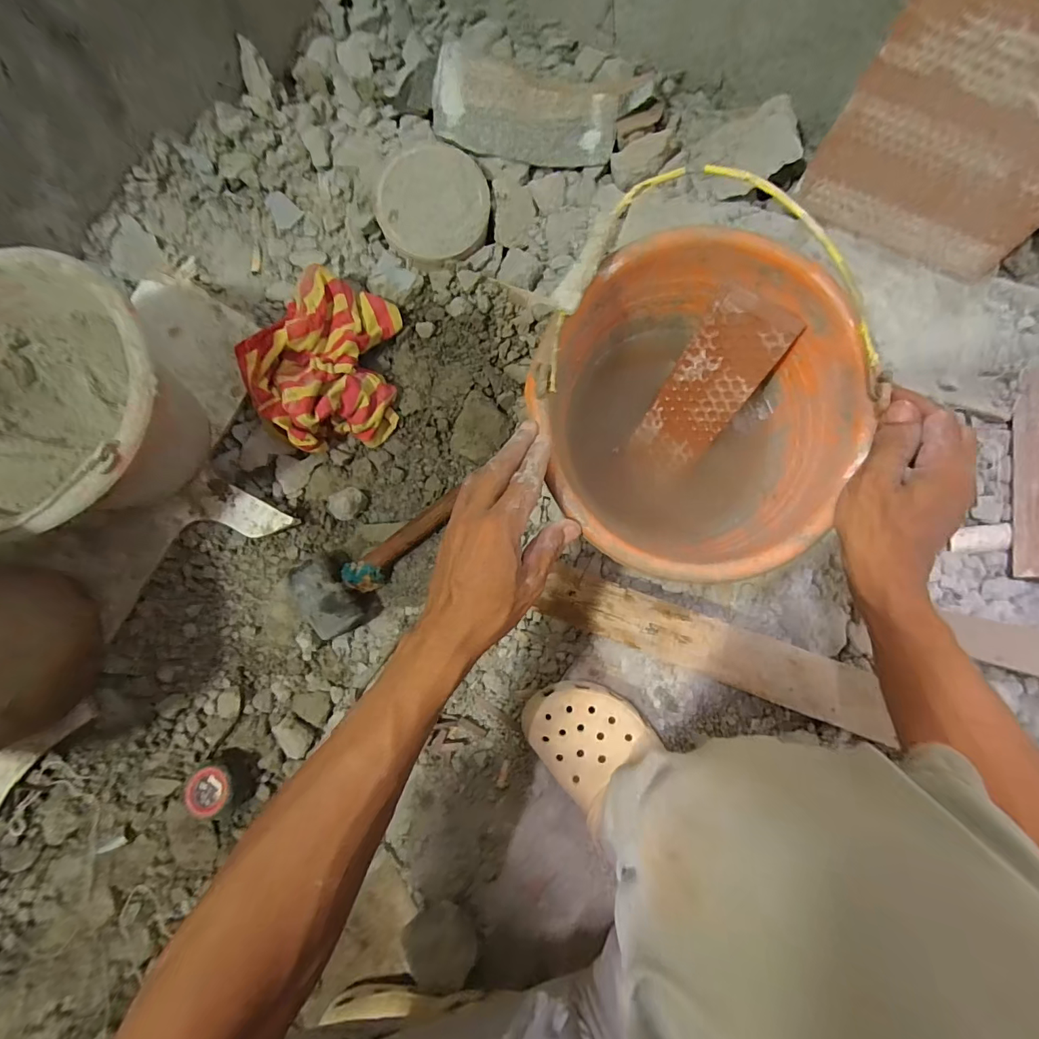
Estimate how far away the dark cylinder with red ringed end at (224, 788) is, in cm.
52.7
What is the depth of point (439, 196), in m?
0.58
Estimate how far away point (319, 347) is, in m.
0.51
